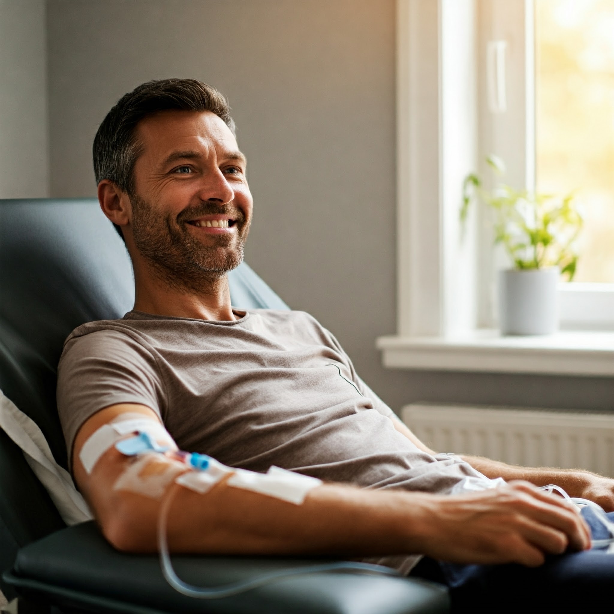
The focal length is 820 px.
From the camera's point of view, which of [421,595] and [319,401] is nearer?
[421,595]

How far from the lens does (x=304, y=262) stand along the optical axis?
90.7 inches

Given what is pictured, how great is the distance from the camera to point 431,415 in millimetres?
2109

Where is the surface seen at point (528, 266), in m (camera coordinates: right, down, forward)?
(0.59, -0.11, 2.18)

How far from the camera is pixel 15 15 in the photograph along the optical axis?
238 centimetres

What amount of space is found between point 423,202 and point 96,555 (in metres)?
1.45

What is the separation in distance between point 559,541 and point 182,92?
0.98 meters

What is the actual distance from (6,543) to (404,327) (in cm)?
129

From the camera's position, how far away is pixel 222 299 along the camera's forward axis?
1.48m

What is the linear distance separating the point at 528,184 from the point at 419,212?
37cm

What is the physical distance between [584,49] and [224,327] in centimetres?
142

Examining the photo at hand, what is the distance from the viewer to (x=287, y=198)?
90.5 inches

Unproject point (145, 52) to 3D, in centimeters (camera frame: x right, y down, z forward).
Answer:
(-48, -75, 241)

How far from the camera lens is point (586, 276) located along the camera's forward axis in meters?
2.28

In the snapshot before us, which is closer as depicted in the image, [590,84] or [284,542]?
[284,542]

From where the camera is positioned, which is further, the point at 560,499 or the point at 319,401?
the point at 319,401

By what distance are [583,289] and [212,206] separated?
1256 mm

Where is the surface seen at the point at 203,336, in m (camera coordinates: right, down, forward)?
(-0.17, 0.05, 1.34)

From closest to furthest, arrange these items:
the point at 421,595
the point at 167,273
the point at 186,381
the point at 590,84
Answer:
the point at 421,595 < the point at 186,381 < the point at 167,273 < the point at 590,84

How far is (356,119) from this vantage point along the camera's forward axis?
221 centimetres

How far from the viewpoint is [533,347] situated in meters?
2.00

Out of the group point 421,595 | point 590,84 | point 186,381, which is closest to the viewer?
point 421,595

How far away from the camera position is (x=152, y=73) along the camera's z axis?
2406mm
